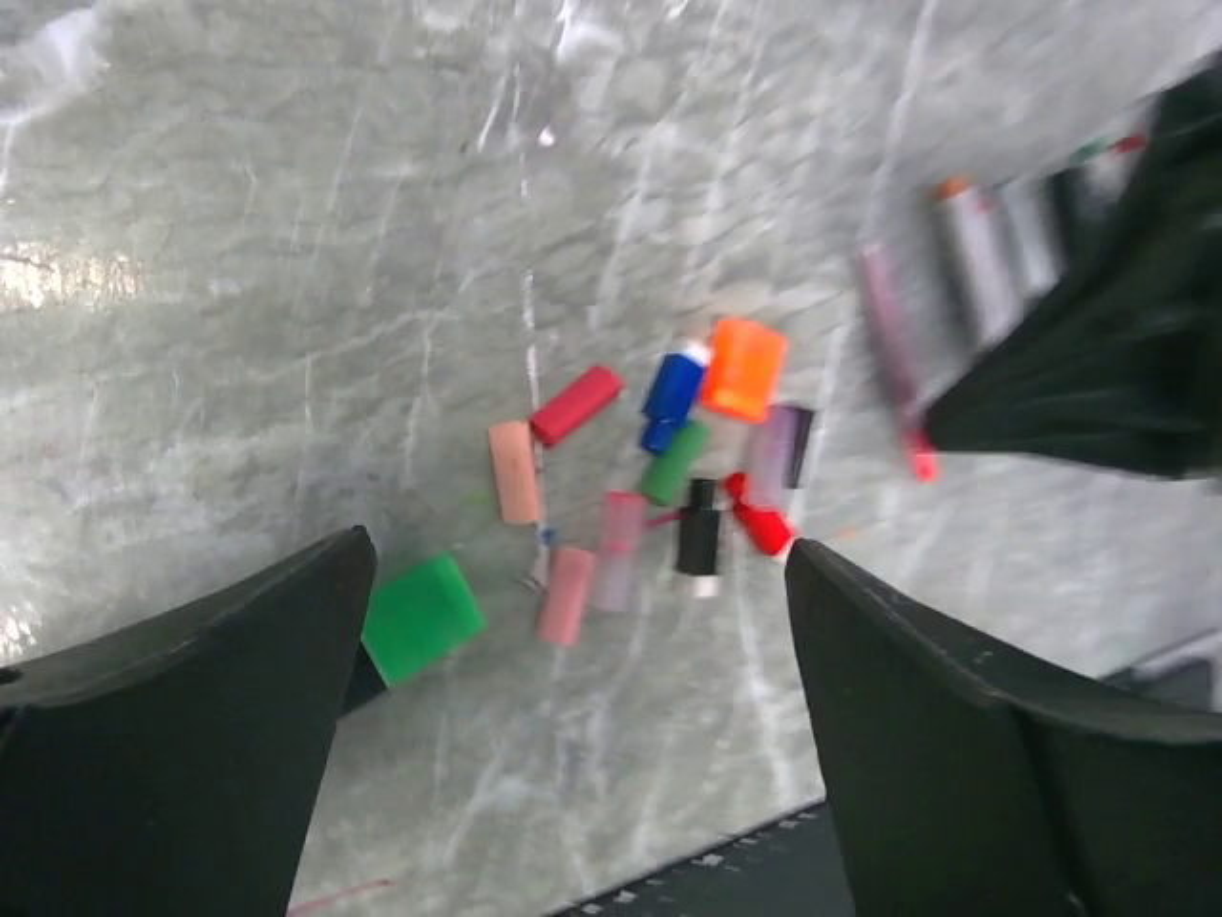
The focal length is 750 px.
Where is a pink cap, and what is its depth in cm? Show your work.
Position in the image: (562, 612)
Edge pixels: (555, 642), (575, 548)
Size in the image = √((575 - 555)² + (642 - 548)²) = 96 px
Physical size ≈ 3.0 cm
Depth = focal length × physical size / size in the image = 750 × 3.0 / 96 = 23.4 cm
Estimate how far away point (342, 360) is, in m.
0.21
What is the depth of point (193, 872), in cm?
8.8
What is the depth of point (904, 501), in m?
0.33
